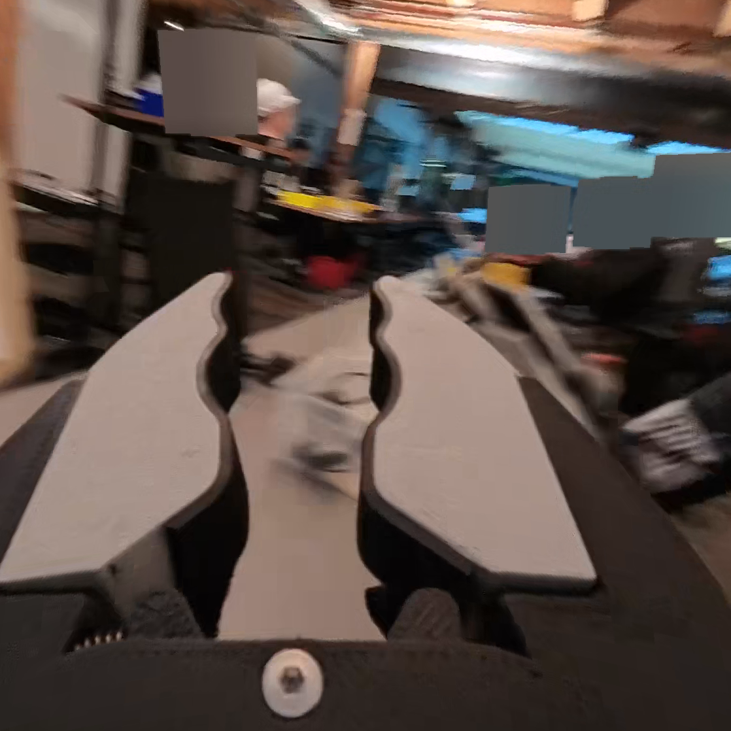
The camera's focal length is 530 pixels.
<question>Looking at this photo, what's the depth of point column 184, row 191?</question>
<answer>1.103 m.</answer>
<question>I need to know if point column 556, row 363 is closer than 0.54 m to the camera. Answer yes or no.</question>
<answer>Yes.</answer>
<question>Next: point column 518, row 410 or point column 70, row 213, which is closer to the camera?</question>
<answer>Point column 518, row 410.</answer>
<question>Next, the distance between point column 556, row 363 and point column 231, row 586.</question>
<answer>0.345 m.</answer>
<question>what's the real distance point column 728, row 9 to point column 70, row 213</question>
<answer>6.010 m.</answer>
